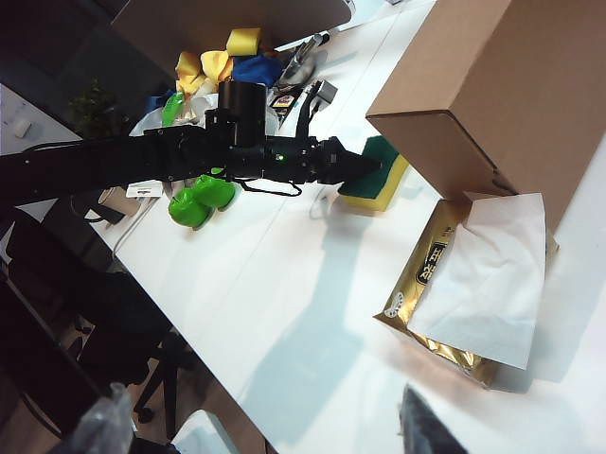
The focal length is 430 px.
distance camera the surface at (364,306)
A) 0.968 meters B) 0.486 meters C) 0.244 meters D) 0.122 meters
B)
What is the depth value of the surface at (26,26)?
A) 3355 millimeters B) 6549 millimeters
A)
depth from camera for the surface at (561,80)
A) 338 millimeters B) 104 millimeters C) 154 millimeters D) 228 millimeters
A)
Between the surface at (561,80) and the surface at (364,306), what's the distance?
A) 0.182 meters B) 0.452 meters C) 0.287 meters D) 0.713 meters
C)
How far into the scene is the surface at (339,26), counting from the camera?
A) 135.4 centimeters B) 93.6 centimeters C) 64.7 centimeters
B)
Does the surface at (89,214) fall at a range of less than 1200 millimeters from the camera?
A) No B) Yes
A)
